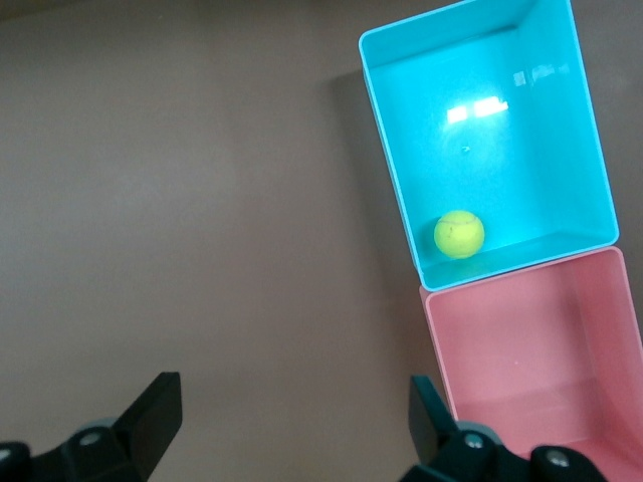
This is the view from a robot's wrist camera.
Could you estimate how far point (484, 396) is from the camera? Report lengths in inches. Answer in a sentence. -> In this image, the depth of point (484, 396) is roughly 23.1 inches.
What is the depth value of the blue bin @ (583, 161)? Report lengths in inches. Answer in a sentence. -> From the lens, the blue bin @ (583, 161) is about 18.9 inches away.
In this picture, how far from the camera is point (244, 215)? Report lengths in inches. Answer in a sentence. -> From the lens, point (244, 215) is about 22.9 inches away.
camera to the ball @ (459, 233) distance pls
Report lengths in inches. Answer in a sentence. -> Relative to the camera, the ball @ (459, 233) sits at a depth of 20.1 inches.
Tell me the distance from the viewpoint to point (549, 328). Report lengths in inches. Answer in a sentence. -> The distance from the camera to point (549, 328) comes out to 22.6 inches.
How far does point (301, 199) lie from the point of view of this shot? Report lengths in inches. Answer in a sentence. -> Point (301, 199) is at a depth of 22.6 inches.
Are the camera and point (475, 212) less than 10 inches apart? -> no
